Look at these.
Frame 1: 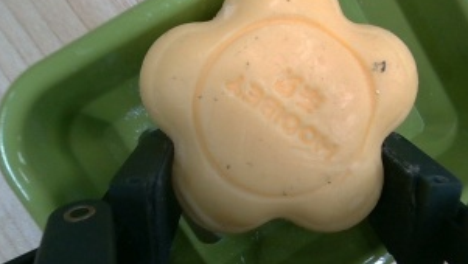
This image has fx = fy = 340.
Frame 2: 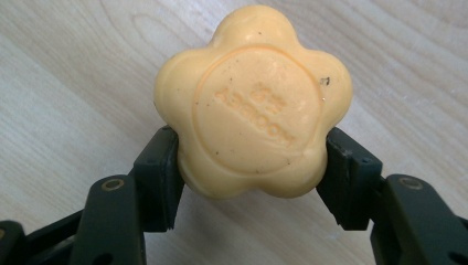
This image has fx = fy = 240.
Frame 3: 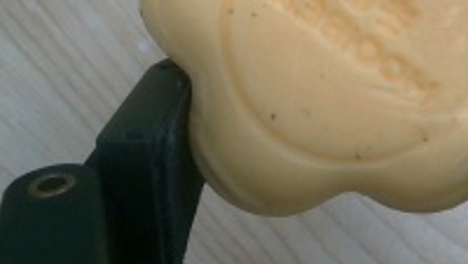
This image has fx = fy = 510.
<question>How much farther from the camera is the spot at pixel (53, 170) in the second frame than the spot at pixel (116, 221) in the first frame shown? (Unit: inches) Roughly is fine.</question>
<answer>2 inches</answer>
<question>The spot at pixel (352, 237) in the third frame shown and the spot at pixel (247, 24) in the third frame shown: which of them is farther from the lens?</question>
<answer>the spot at pixel (352, 237) in the third frame shown</answer>
